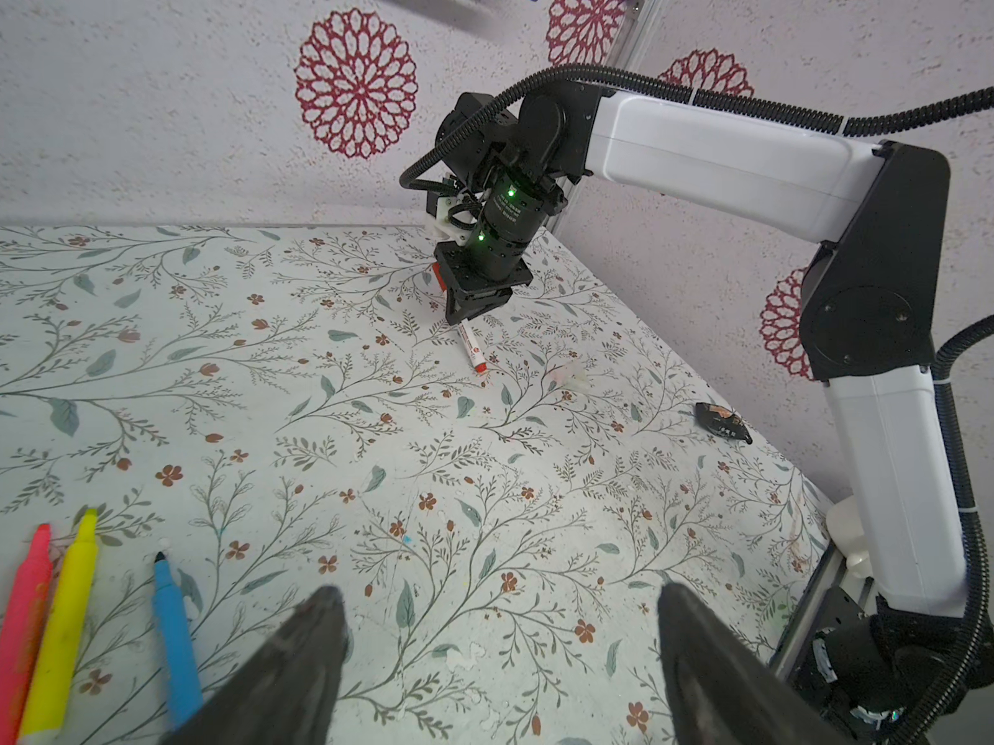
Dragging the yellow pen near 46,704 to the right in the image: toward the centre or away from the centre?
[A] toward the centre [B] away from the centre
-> A
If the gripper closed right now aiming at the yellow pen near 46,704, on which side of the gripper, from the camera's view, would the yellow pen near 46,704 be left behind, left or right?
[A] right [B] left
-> B
